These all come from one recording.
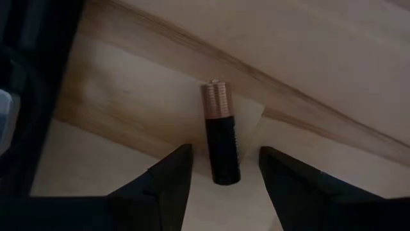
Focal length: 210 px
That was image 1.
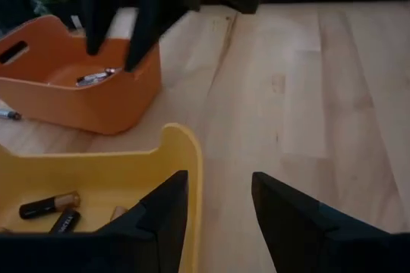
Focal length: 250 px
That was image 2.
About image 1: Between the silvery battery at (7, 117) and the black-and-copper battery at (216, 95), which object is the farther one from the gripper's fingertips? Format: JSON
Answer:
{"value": "silvery battery"}
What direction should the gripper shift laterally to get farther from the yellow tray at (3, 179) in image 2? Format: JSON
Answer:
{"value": "right"}
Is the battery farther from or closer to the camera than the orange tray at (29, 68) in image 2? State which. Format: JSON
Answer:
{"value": "closer"}
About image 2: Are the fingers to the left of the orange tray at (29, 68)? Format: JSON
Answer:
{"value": false}
